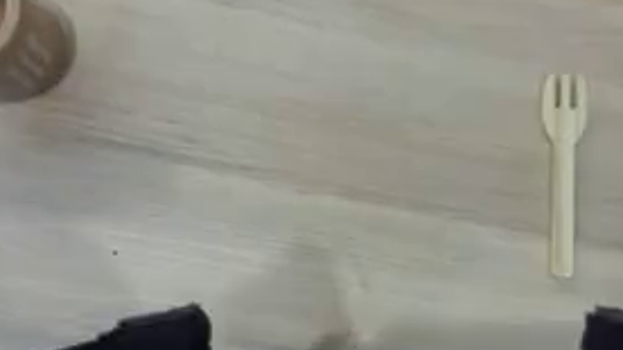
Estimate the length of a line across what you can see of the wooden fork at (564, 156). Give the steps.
Real span ≈ 11.3 cm
Opposite edges: (564, 75), (564, 278)
Span in the image = 278 − 75 = 203 px
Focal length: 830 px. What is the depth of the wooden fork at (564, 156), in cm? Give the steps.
Depth = focal length × real span / span in the image = 830 × 11.3 / 203 = 46.2 cm
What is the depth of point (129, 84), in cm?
44.0
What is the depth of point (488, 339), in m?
0.44
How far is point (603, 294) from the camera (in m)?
0.45
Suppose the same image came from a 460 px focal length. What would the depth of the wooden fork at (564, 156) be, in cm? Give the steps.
Depth = focal length × real span / span in the image = 460 × 11.3 / 203 = 25.6 cm
